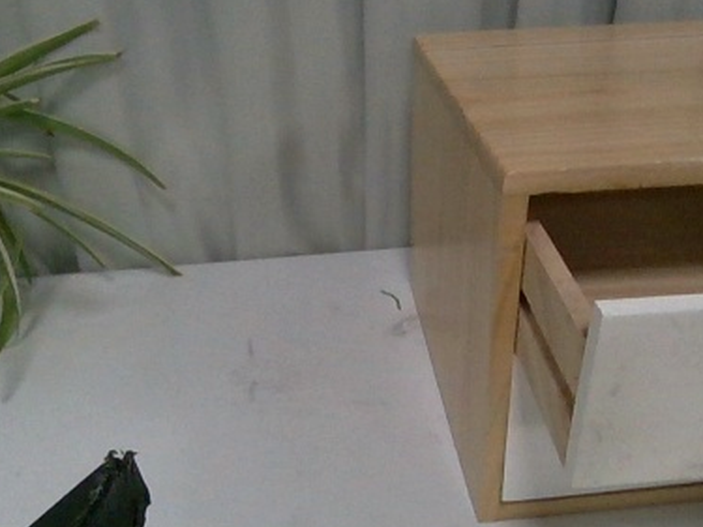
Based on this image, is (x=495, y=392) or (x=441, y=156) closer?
(x=495, y=392)

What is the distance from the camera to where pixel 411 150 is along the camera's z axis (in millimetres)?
581

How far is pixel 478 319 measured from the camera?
37.1 centimetres

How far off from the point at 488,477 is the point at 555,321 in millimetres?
141

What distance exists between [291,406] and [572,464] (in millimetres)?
260

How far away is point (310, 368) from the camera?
0.540 meters

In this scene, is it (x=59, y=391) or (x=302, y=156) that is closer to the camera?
(x=59, y=391)

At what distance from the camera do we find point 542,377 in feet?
1.008

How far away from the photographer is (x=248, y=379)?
52.8 centimetres

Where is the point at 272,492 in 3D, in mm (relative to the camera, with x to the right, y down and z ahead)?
(-46, 134, 433)

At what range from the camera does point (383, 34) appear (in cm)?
57.1

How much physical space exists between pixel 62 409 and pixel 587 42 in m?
0.430

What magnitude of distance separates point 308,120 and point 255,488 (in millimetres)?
303

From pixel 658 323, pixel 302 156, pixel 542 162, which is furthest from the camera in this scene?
pixel 302 156

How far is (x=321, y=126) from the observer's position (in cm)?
61.5

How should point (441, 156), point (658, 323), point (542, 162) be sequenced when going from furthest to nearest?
1. point (441, 156)
2. point (542, 162)
3. point (658, 323)

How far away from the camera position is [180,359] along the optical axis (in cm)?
55.2

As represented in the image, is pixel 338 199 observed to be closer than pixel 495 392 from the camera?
No

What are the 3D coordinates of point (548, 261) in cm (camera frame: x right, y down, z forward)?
(7.8, -0.1, 29.9)

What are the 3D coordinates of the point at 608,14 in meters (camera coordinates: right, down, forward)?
(0.203, -0.197, 0.596)

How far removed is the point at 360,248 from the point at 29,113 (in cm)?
29.4

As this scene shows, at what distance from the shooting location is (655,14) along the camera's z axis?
0.580 m

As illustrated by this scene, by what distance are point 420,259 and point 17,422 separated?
0.304 meters
